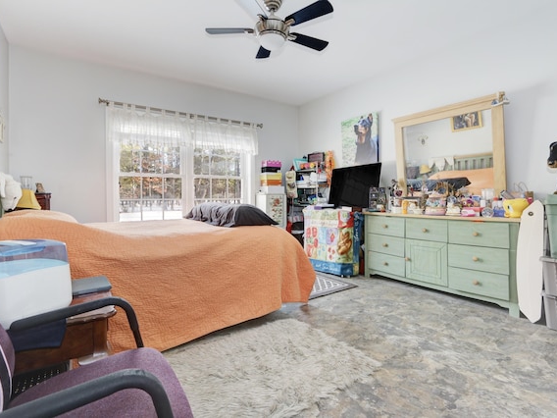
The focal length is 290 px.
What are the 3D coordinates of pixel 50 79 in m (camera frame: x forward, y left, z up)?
(3.29, 2.60, 1.47)

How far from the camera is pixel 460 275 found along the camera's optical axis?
2.86 m

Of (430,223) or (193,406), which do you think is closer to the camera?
(193,406)

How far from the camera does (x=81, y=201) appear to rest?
3492 millimetres

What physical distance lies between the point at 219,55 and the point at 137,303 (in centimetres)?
286

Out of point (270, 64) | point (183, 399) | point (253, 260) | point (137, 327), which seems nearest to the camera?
point (183, 399)

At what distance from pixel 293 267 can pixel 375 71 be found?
296 centimetres

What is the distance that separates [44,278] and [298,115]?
494 centimetres

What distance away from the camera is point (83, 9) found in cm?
252

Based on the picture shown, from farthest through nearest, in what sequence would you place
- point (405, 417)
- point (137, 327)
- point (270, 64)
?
point (270, 64) > point (405, 417) > point (137, 327)

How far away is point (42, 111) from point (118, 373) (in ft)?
12.4

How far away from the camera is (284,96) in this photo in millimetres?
4828

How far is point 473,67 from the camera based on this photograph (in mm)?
3168

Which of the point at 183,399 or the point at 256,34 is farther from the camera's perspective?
the point at 256,34

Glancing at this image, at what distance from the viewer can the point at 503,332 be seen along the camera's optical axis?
7.37 feet

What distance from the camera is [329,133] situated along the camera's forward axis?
4.76 m

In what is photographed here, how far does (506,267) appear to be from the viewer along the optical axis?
2.57m

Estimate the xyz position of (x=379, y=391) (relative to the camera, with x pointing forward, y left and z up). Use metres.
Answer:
(1.54, -0.53, -0.95)

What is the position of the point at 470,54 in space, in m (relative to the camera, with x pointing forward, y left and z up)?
(3.19, -2.04, 1.65)

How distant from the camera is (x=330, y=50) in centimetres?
333

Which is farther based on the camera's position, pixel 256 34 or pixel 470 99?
pixel 470 99

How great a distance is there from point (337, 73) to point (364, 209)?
186 cm

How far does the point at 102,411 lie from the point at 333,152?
14.4 ft
